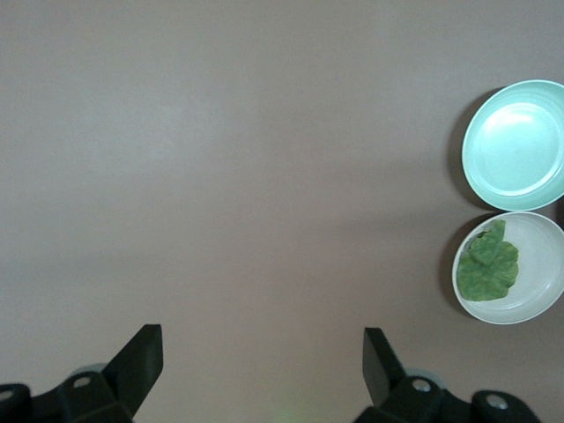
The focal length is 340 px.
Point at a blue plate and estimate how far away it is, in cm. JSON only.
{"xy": [514, 140], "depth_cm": 53.7}
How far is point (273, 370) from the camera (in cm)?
62.3
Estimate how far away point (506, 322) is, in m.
0.581
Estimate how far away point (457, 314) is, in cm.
60.3
